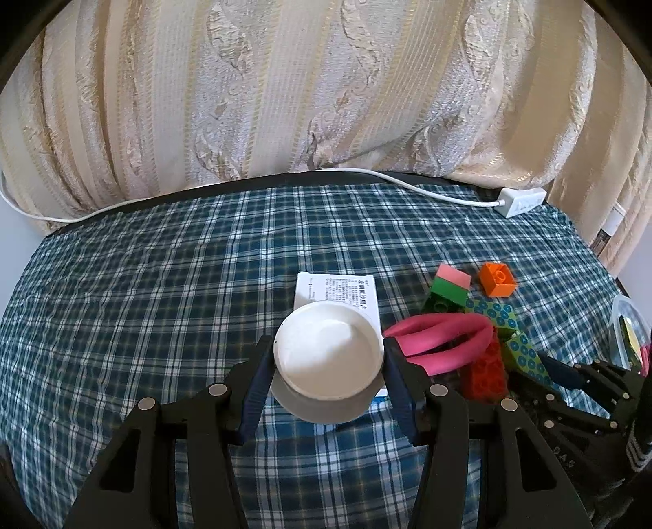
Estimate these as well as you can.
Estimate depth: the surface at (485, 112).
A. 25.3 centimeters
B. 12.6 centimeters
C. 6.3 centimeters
A
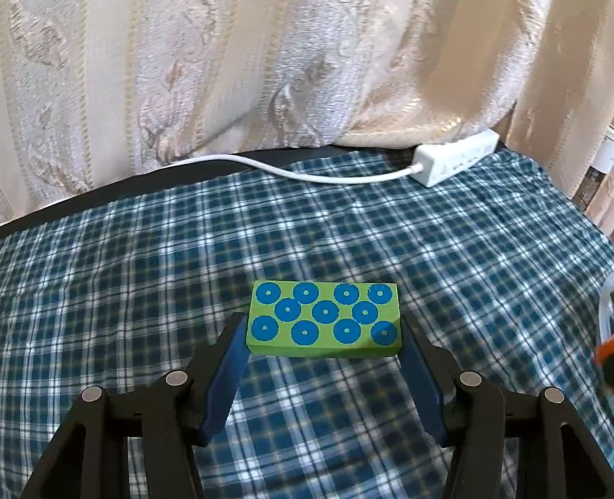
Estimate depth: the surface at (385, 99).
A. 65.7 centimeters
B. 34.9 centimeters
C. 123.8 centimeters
B
